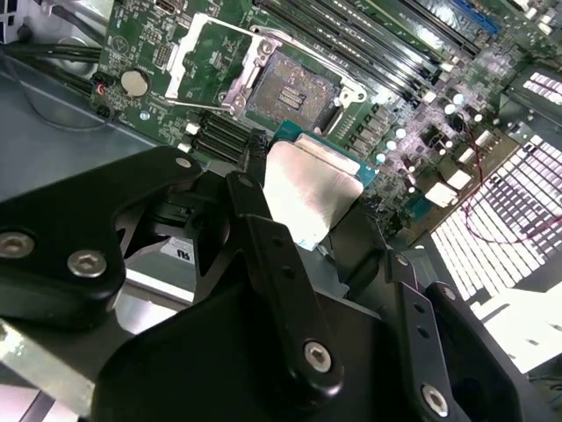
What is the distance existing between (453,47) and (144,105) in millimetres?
242

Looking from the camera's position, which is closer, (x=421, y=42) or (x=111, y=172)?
(x=111, y=172)

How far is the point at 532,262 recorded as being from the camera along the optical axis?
0.704 feet

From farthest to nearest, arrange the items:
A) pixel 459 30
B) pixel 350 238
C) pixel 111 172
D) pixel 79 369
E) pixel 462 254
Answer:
pixel 462 254, pixel 459 30, pixel 350 238, pixel 111 172, pixel 79 369

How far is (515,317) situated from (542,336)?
0.36 meters

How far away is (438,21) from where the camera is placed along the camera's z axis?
0.24 m

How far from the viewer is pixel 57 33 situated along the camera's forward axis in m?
0.27

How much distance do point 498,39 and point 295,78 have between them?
0.15m

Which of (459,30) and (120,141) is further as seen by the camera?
(120,141)

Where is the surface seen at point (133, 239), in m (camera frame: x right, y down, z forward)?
(-0.041, 0.008, 0.097)

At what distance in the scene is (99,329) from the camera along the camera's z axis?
0.203ft

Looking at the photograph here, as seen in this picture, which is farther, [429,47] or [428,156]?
[428,156]

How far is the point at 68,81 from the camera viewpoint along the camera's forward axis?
0.29 meters

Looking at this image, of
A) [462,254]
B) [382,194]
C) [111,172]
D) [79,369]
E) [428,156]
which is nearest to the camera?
[79,369]

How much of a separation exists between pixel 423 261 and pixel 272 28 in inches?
8.63

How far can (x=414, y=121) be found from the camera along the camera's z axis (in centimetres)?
28.8

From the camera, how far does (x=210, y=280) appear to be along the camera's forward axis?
97 mm

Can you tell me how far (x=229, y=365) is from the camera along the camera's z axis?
0.06 m

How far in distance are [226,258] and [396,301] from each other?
0.05 m

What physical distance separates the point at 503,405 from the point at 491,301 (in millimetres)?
161

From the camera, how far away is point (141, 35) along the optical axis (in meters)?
0.26

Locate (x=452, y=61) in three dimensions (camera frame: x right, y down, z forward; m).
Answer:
(0.129, -0.110, 0.258)

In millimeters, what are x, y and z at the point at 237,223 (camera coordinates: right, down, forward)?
(-11, 4, 92)
